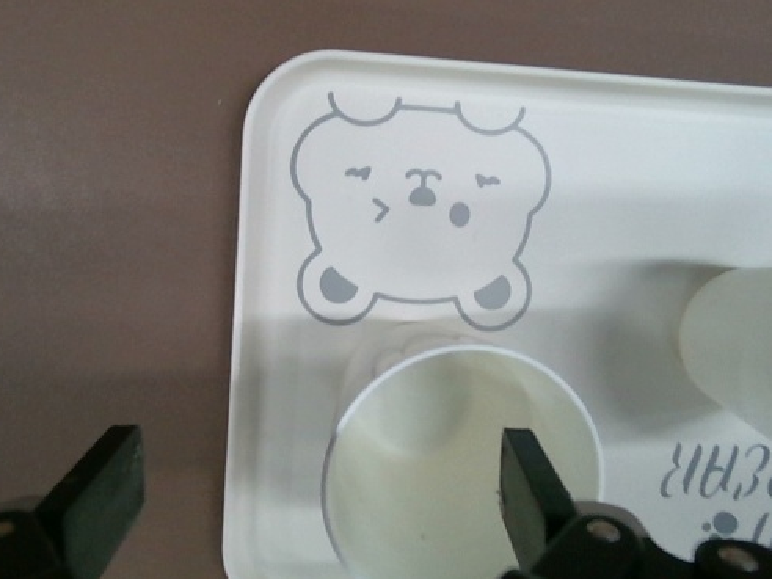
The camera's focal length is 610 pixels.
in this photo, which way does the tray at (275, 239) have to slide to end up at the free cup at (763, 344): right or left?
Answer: right
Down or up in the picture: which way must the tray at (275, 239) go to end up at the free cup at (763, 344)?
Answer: down
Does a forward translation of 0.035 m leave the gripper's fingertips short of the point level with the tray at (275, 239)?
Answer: yes
